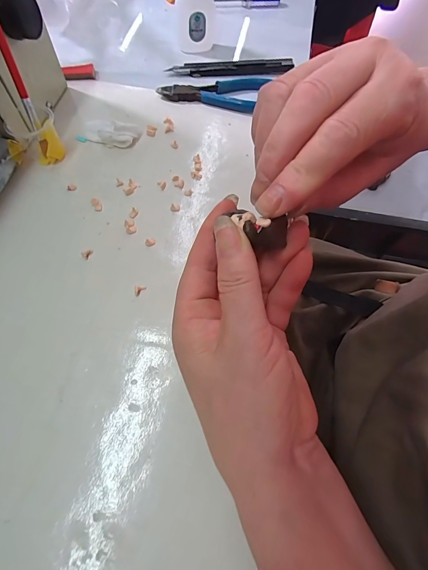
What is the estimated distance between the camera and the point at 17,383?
0.20 meters

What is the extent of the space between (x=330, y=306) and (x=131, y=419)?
0.27 meters

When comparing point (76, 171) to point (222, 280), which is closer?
point (222, 280)

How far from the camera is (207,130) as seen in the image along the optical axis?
0.30m

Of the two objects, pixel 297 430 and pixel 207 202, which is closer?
pixel 297 430

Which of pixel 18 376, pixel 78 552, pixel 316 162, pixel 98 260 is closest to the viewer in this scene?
pixel 316 162

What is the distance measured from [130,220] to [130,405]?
14.2cm

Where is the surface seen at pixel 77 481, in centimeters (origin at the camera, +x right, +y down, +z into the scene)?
(-7.6, 10.9, 17.2)

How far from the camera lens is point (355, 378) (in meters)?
0.27

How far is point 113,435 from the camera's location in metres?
0.18

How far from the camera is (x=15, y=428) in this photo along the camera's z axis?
185 millimetres

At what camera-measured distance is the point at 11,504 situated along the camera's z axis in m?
0.17

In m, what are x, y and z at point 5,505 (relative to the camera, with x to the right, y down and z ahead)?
(-0.112, 0.119, 0.167)

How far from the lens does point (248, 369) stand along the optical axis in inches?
5.32

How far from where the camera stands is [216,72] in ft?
1.12

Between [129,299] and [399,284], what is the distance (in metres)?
0.33

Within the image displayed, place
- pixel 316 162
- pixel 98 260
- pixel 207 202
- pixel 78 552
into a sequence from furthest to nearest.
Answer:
pixel 207 202 > pixel 98 260 > pixel 78 552 > pixel 316 162

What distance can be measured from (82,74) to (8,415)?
33.5 centimetres

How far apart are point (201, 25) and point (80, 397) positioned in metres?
0.39

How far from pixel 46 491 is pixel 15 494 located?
0.054 feet

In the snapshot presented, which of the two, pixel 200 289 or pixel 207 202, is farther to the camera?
pixel 207 202

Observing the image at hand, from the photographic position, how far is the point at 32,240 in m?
0.24

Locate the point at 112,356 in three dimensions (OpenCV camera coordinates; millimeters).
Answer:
(-67, 47, 204)
